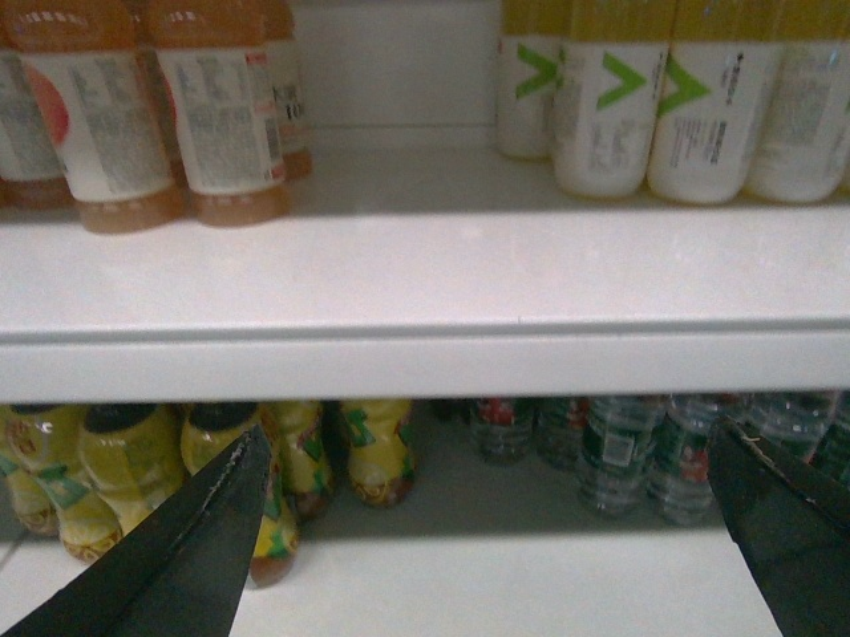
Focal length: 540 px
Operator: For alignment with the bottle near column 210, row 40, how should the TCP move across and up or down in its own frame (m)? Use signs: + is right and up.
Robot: -0.138, 0.060
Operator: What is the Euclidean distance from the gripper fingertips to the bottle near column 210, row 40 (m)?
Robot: 0.317
